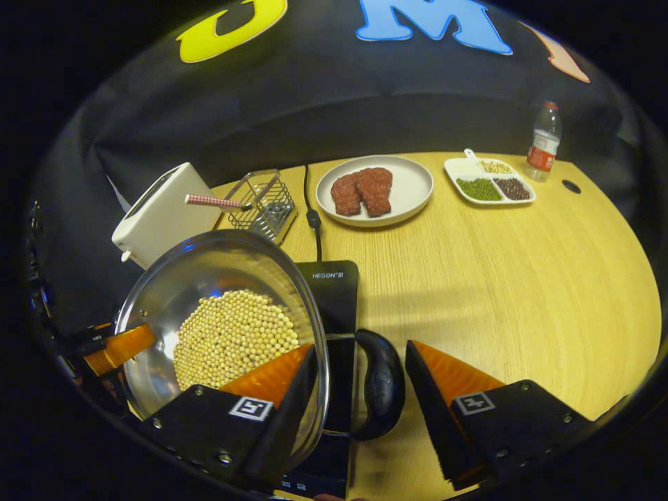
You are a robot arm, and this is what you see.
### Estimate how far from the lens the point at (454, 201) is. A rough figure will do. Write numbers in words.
three hundred forty millimetres

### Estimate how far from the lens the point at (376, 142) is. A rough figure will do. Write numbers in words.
four hundred seventy-two millimetres

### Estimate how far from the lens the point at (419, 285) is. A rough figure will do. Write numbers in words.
two hundred fifty-three millimetres

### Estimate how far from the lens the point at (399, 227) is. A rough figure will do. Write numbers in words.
three hundred twenty-nine millimetres

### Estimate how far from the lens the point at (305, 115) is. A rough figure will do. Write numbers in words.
four hundred twenty millimetres

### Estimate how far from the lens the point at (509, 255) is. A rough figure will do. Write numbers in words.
two hundred forty-one millimetres

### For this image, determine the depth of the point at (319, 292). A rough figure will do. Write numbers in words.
two hundred thirty-seven millimetres

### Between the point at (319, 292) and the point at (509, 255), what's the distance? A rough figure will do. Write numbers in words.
two hundred sixty-five millimetres

